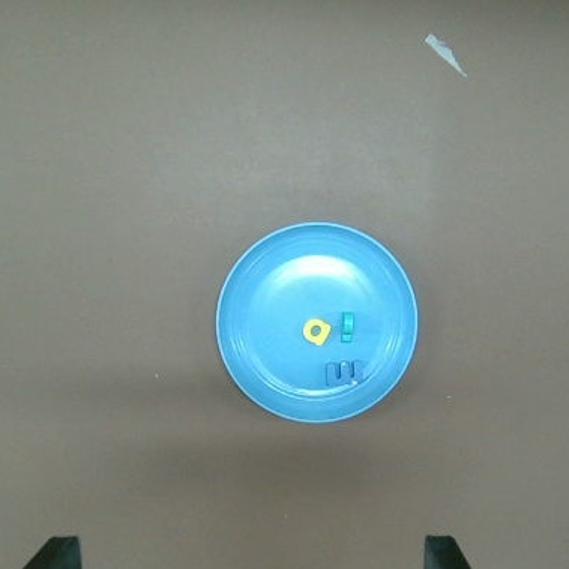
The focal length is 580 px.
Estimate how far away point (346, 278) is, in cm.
58.5
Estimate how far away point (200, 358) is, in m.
0.60
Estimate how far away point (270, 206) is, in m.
0.58
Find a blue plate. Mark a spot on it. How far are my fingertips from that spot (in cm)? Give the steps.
Where the fingertips would meet: pixel (254, 549), depth ≈ 16.4 cm
Blue plate: pixel (319, 304), depth ≈ 58.7 cm
Forward = object depth - fingertip depth = 58.7 - 16.4 = 42.3 cm
Right of the fingertips ≈ 3.8 cm
Down from the fingertips ≈ -8.8 cm
Straight-line distance = √(forward² + right² + down²) = √(42.3² + 3.8² + (-8.8)²) = 43.4 cm
